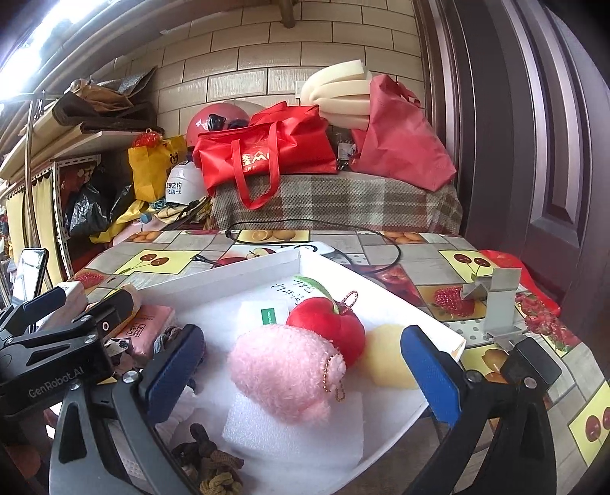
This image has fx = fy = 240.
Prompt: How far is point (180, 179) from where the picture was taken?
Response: 70.4 centimetres

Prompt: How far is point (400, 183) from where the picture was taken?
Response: 56.0 centimetres

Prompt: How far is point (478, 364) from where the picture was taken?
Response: 17.6 centimetres

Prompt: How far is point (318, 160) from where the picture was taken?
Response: 60.6 centimetres

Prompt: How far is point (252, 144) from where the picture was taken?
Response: 58.1 centimetres

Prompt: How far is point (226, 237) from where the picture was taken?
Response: 50.5 centimetres

